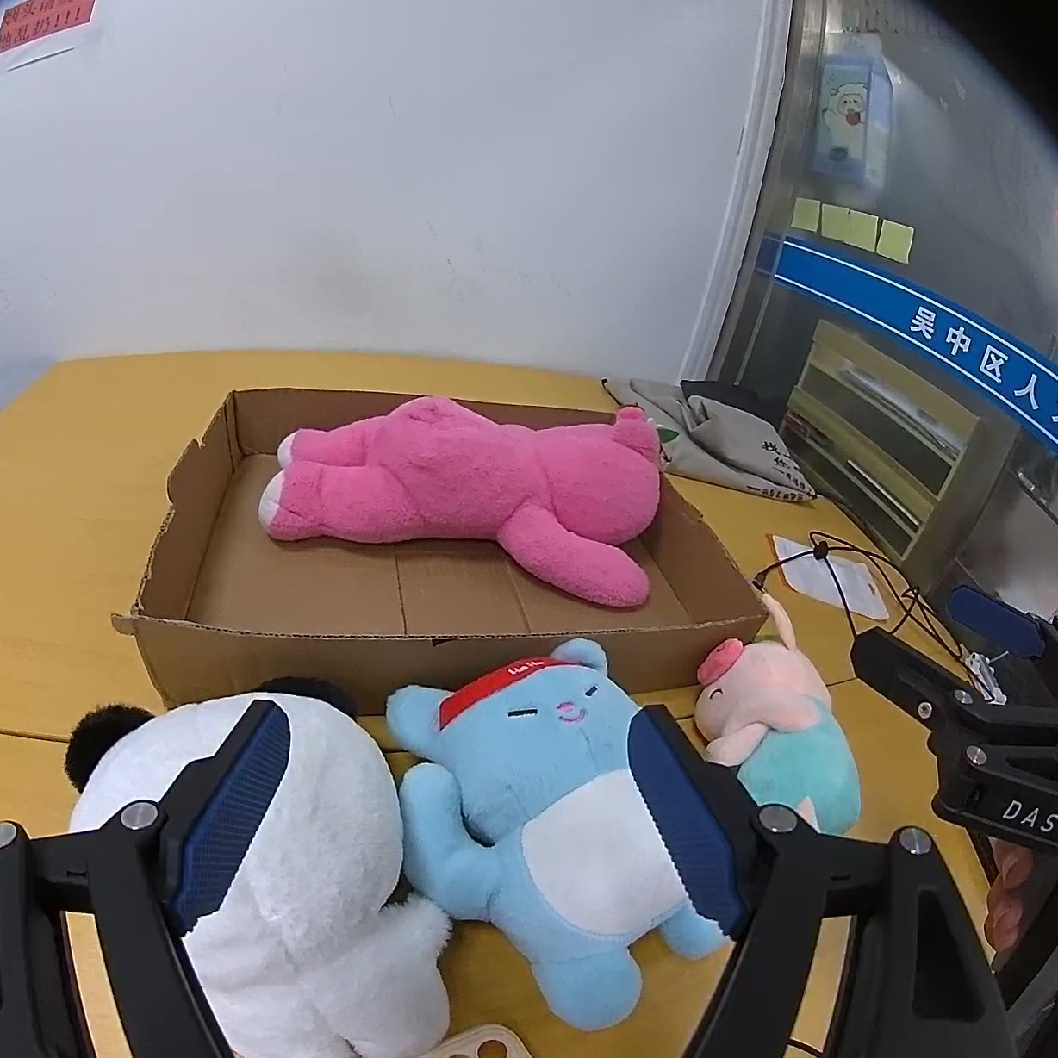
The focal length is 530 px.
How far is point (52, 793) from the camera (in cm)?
24.4
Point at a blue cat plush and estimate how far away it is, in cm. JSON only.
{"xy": [528, 827], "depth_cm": 22.7}
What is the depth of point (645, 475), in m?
0.472
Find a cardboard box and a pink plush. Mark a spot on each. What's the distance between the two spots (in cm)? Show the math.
Cardboard box: at (231, 610), depth ≈ 38.8 cm
Pink plush: at (562, 497), depth ≈ 46.4 cm
Gap in the image plane ≈ 28.5 cm
Depth gap = 46.4 - 38.8 = 7.6 cm
Distance = √(gap in the image plane² + depth gap²) = √(28.5² + 7.6²) = 29.5 cm
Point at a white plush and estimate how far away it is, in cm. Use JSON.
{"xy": [313, 971], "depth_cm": 15.5}
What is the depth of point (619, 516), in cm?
46.9
